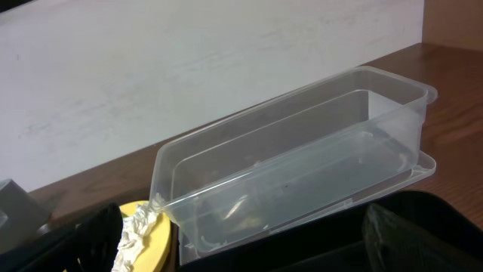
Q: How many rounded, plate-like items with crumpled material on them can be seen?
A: Just one
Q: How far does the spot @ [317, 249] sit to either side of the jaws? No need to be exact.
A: 79 mm right
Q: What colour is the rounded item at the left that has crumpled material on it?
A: The rounded item is yellow.
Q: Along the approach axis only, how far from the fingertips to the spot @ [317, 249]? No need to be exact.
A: ~106 mm
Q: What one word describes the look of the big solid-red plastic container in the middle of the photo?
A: Clear
